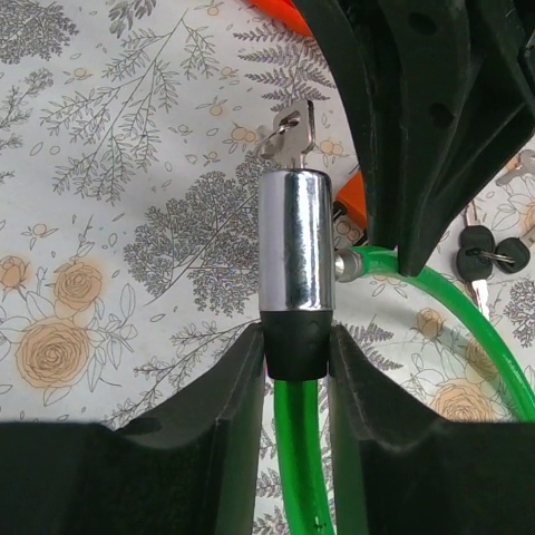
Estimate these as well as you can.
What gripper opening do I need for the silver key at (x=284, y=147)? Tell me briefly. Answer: Close to 0.5 inches.
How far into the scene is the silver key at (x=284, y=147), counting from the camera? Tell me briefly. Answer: That's 5.3 inches.
